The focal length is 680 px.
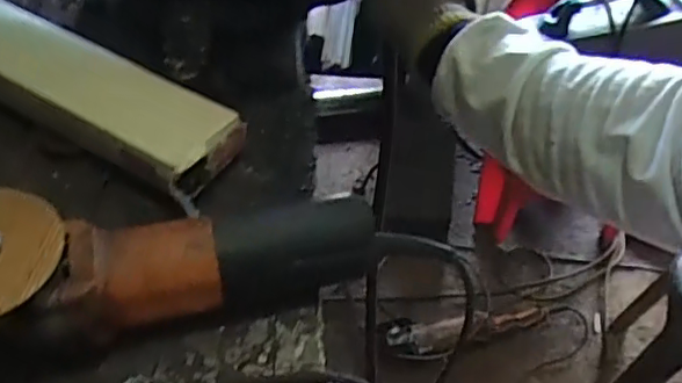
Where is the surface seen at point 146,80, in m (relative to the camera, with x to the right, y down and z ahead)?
(-0.156, -0.089, 0.546)

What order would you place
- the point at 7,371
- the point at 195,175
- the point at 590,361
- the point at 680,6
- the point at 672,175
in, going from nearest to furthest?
the point at 672,175, the point at 7,371, the point at 195,175, the point at 680,6, the point at 590,361

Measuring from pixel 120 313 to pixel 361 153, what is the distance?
1.34 metres

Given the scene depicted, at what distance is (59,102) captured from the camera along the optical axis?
51.5 cm

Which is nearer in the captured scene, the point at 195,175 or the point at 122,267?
the point at 122,267

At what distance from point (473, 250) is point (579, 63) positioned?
3.956 feet

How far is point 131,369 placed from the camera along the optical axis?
1.444 ft

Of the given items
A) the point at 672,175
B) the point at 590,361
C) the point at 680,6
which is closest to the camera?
the point at 672,175

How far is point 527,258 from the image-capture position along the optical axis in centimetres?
159.9

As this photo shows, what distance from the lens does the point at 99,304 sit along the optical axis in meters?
0.40

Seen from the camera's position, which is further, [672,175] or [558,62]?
[558,62]

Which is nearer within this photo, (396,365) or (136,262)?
(136,262)

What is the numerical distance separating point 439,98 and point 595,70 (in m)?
0.11

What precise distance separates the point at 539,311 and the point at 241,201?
110.2 centimetres

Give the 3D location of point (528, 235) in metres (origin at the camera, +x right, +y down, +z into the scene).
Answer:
(0.432, 0.100, 1.569)

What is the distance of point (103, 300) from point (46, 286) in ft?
0.11

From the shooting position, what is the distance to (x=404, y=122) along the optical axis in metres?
1.31

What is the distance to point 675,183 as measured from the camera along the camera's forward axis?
0.38 m

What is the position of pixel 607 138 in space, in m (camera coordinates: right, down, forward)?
(0.158, -0.031, 0.403)

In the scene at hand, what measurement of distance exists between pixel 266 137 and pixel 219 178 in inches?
2.50

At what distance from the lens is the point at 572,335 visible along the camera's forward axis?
1.46m

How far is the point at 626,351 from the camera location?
1459 mm

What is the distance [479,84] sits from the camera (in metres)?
0.47
